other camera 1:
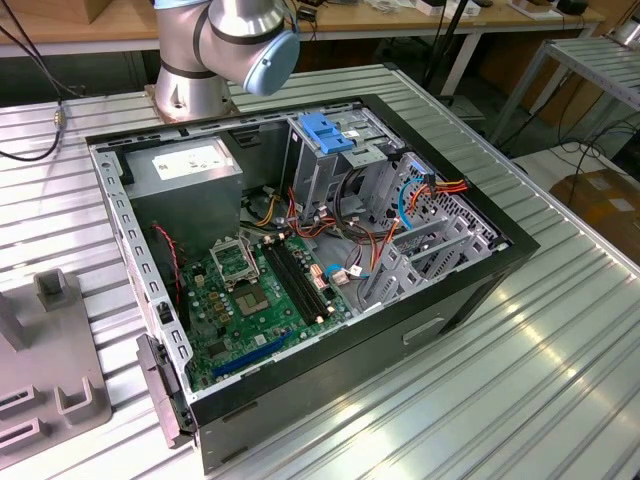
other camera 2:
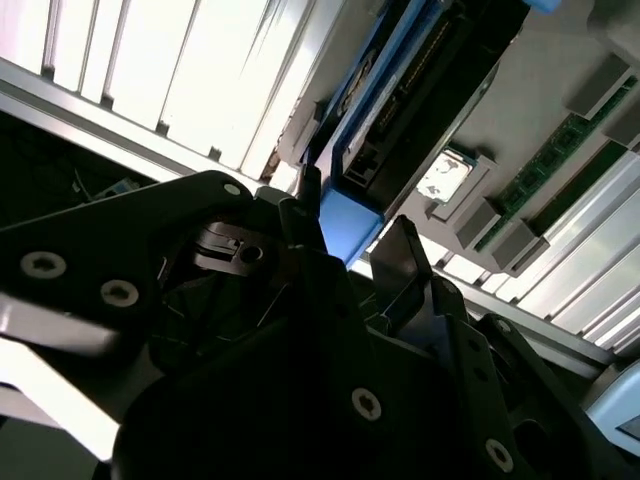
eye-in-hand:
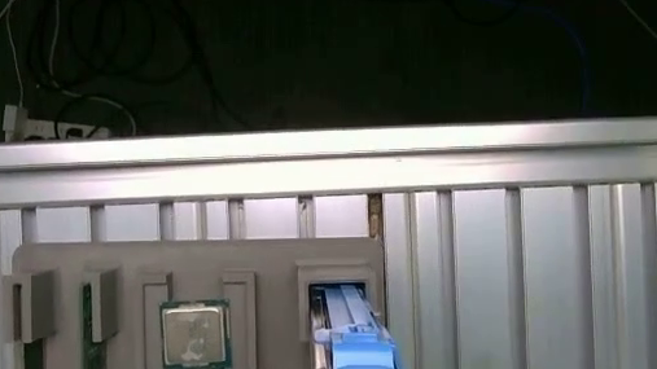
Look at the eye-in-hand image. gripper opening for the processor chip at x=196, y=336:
0.035 m.
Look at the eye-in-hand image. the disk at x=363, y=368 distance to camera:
0.133 m.
